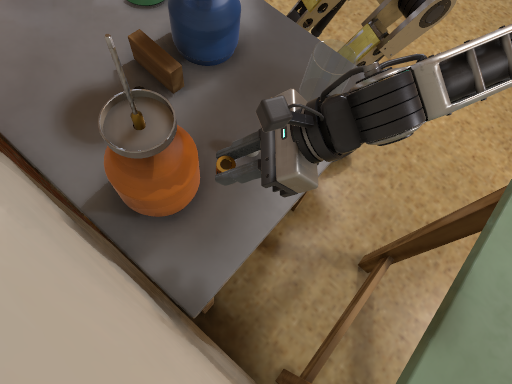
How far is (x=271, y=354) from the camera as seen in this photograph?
1174 mm

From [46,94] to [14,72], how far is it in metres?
0.08

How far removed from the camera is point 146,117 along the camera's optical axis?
1.437 feet

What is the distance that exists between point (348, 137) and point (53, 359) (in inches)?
12.05

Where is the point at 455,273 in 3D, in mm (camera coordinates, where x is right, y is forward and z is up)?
(806, 1363, -329)

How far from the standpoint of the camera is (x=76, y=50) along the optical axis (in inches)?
27.08

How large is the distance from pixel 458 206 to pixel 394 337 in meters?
0.65

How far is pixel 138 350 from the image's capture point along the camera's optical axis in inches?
6.30

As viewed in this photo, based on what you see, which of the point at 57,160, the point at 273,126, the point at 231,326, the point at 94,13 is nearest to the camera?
the point at 273,126

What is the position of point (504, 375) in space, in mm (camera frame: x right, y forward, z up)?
(344, 467, -254)

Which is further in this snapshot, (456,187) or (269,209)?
(456,187)

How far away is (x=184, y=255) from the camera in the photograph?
55.8 cm

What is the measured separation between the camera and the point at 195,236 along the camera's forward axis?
572 millimetres

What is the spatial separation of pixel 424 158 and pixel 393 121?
141.7 cm

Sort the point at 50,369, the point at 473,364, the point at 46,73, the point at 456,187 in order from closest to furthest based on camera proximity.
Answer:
the point at 50,369 < the point at 473,364 < the point at 46,73 < the point at 456,187

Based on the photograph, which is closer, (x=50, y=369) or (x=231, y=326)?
(x=50, y=369)

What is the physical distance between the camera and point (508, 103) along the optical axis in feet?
5.73

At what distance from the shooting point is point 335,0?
1.04 metres

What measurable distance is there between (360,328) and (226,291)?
0.51 m

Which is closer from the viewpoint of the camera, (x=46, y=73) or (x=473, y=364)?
(x=473, y=364)

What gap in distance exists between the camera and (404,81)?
0.981 feet

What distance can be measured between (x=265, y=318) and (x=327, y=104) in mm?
1037

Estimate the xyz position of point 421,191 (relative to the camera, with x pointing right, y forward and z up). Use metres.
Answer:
(0.730, 1.489, 0.002)
